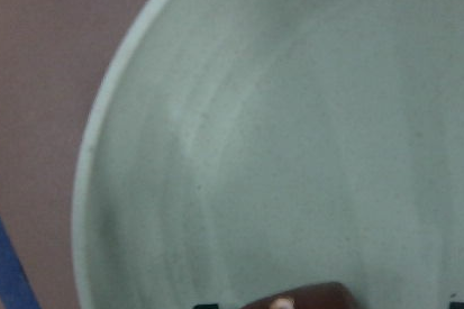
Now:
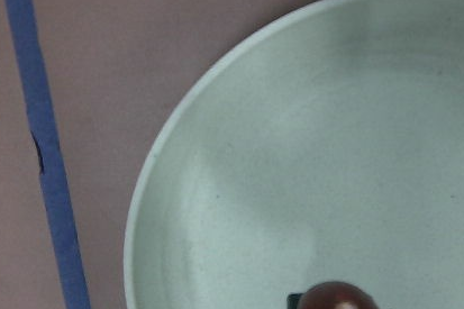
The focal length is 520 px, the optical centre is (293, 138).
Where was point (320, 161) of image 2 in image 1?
[331, 115]
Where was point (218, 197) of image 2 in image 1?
[200, 188]
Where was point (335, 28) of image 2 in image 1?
out of view
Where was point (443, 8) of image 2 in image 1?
out of view
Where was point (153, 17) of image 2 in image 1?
out of view
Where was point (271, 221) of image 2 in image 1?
[278, 208]
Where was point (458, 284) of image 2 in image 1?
out of view
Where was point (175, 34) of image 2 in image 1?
out of view
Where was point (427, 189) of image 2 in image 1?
out of view
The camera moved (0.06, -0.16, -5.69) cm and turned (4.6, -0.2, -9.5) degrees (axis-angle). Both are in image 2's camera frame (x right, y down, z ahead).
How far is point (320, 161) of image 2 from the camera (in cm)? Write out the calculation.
Same point in image 1: (331, 115)
Lens distortion: small
Corrected for the turn = (331, 115) rotated by (-4.6, 0.2, 9.5) degrees = (333, 163)
Disparity in x = 333 - 320 = 13 px
Pixels from centre = 333 - 293 = 40 px
Depth = (focal length * move right - pixels from centre * move ahead) / disparity = (520 * 0.06 - 40 * (-5.69)) / 13 = (31.2 - (-227.6)) / 13 = 258.8 / 13 = 19.9 cm
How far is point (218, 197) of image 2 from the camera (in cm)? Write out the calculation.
Same point in image 1: (200, 188)
Lens distortion: small
Corrected for the turn = (200, 188) rotated by (-4.6, 0.2, 9.5) degrees = (190, 214)
Disparity in x = 190 - 218 = -28 px
Pixels from centre = 190 - 293 = -103 px
Depth = (focal length * move right - pixels from centre * move ahead) / disparity = (520 * 0.06 - (-103) * (-5.69)) / (-28) = (31.2 - 586.07) / (-28) = -554.87 / (-28) = 19.8 cm
